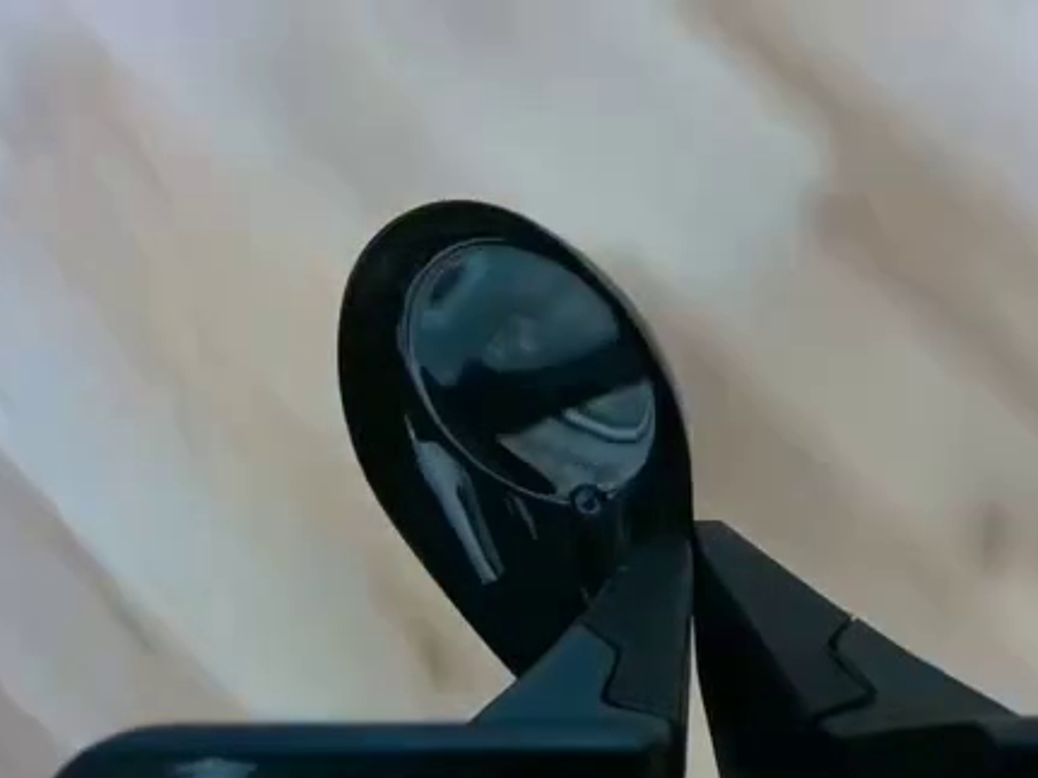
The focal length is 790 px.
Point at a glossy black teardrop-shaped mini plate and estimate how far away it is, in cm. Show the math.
Position in the image: (516, 425)
Endpoints: (384, 506), (626, 308)
Span in the image = √((626 − 384)² + (506 − 308)²) = 313 px
Real span ≈ 4.6 cm
Distance from the camera = focal length × real span / span in the image = 790 × 4.6 / 313 = 11.6 cm
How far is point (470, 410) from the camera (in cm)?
11.0
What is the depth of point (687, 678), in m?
0.067
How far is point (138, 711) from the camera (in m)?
0.187
